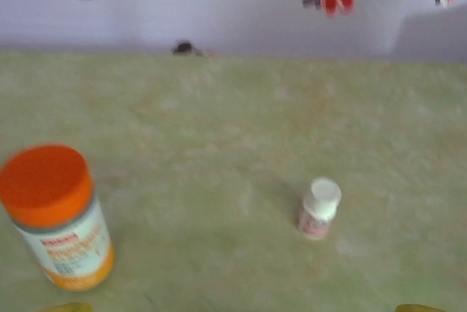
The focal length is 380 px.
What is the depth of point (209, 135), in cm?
41.8
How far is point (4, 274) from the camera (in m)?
0.294
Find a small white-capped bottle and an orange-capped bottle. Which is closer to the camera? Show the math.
Small white-capped bottle: at (321, 200), depth ≈ 30.8 cm
Orange-capped bottle: at (45, 185), depth ≈ 21.9 cm
Depths: 21.9 < 30.8
Closer: orange-capped bottle
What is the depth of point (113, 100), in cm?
44.2
